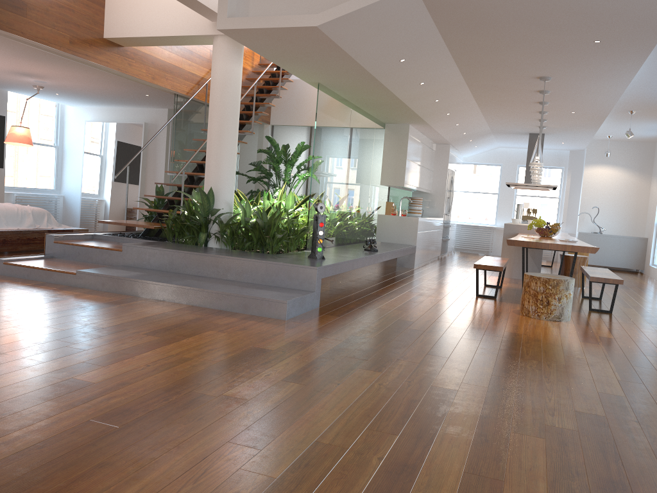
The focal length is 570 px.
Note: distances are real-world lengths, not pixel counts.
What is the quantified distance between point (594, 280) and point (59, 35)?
19.9 ft

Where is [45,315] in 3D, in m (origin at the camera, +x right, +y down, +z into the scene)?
(-1.98, 0.48, 3.97)

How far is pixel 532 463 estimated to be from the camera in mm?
2200

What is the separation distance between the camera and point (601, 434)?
8.38 ft

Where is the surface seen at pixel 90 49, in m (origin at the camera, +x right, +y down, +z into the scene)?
(-2.60, -2.16, 6.23)

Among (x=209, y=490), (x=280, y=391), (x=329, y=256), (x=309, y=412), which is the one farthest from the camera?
(x=329, y=256)

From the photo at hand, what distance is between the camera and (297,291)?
4911mm

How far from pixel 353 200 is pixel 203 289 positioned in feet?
12.1

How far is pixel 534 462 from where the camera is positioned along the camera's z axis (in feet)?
7.25

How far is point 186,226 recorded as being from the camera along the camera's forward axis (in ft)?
20.3

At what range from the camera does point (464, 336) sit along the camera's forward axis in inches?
173

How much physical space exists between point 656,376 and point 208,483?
10.0 feet

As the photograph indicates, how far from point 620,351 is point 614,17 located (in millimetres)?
2550

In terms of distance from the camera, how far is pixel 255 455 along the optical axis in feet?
6.82

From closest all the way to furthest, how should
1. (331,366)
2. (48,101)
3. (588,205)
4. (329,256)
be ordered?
(331,366), (329,256), (48,101), (588,205)

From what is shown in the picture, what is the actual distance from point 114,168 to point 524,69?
7268 mm

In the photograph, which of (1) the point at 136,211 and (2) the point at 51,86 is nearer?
(2) the point at 51,86

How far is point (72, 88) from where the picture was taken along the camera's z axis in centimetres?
864

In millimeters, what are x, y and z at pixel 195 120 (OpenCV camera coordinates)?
(-1968, -1864, 8410)

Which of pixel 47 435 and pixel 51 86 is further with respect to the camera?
pixel 51 86

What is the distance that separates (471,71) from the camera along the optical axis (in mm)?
6385

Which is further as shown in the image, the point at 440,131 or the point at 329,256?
the point at 440,131

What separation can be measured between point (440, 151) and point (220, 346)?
8.65m
